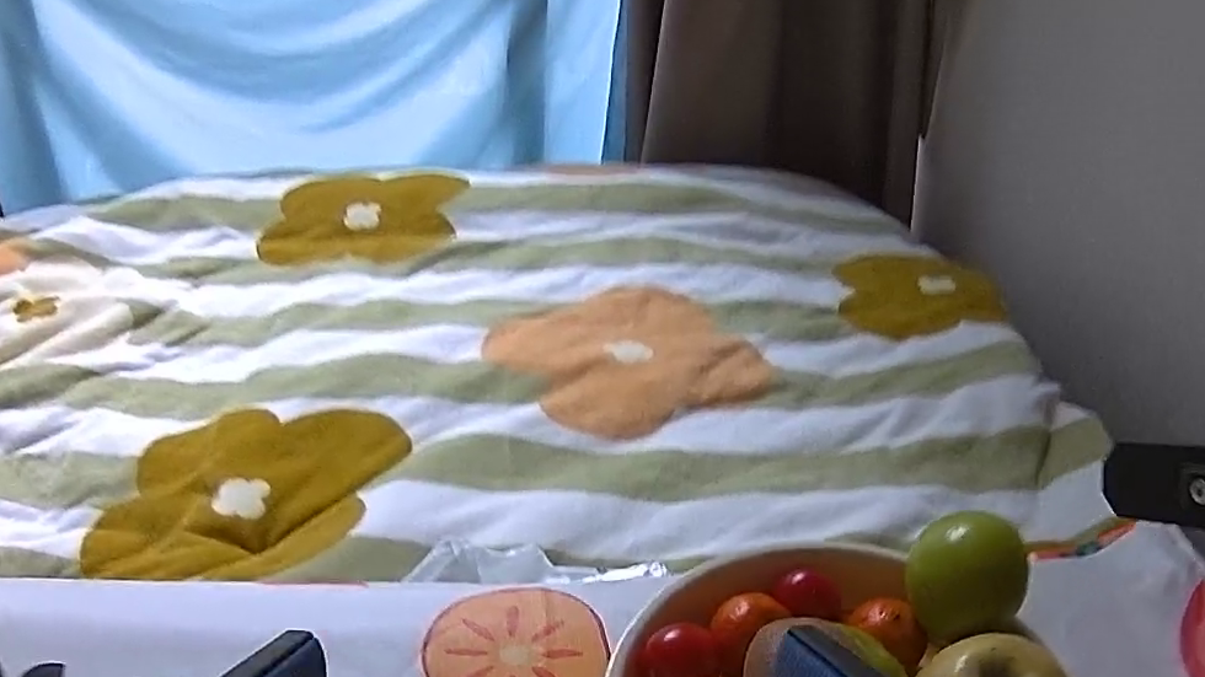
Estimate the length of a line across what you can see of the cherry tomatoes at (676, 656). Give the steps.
Real span ~ 3.2 cm
Edge pixels: (640, 671), (715, 641)
Span in pixels = sqrt((715 - 640)**2 + (671 - 641)**2) = 81 px
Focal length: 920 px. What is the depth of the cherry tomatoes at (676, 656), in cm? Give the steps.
Depth = focal length * real span / span in pixels = 920 * 3.2 / 81 = 36.3 cm
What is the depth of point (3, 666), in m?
0.365
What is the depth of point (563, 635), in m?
0.400
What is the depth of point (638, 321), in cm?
98.4
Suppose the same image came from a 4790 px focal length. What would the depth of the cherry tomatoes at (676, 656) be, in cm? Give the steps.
Depth = focal length * real span / span in pixels = 4790 * 3.2 / 81 = 189.2 cm
